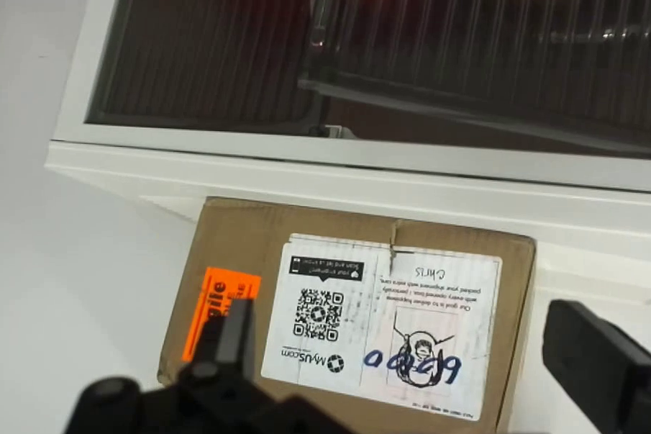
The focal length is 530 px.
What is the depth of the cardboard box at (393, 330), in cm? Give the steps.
Physical size ≈ 24.7 cm
Endpoints: (175, 301), (522, 348)
Apparent size = √((522 − 175)² + (348 − 301)²) = 350 px
Depth = focal length × physical size ÷ apparent size = 530 × 24.7 ÷ 350 = 37.4 cm
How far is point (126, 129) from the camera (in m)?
0.373
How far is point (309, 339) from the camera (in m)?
0.366
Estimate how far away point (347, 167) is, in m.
0.304
